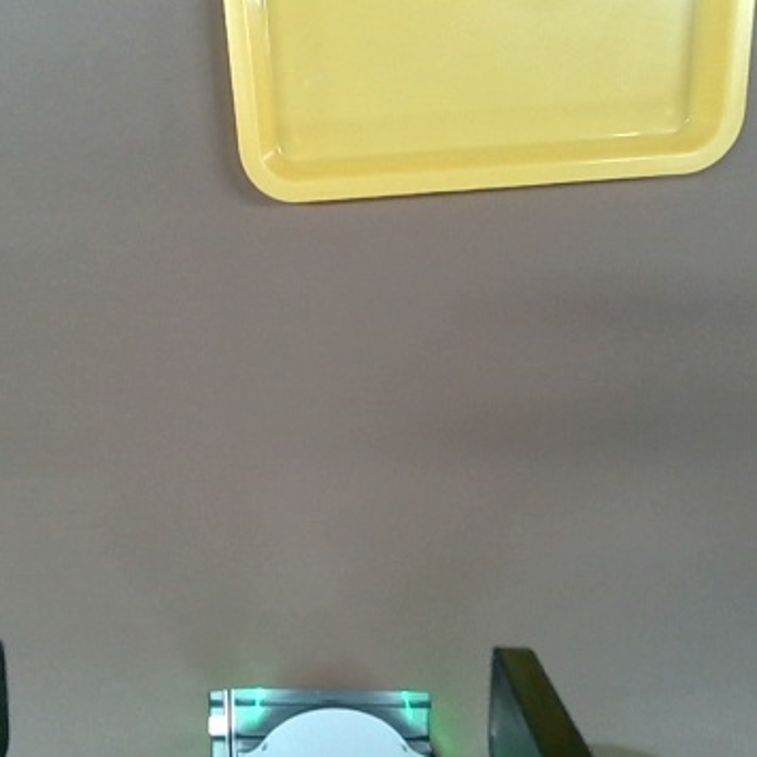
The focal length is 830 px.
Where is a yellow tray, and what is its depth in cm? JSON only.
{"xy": [477, 22], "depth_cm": 54.2}
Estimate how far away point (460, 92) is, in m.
0.56
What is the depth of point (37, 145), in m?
0.57
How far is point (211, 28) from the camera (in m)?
0.55
